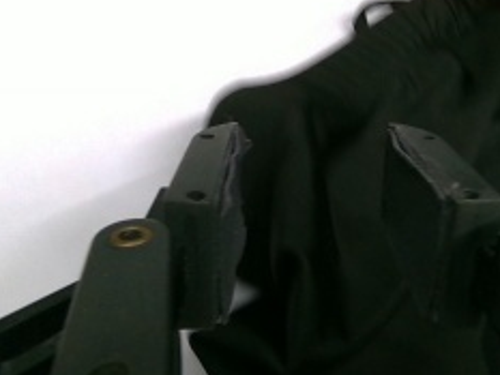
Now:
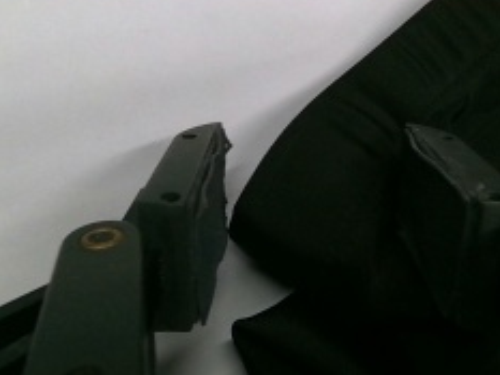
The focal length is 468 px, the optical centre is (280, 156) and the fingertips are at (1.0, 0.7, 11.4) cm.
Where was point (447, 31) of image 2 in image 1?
[365, 66]
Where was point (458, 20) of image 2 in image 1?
[370, 59]
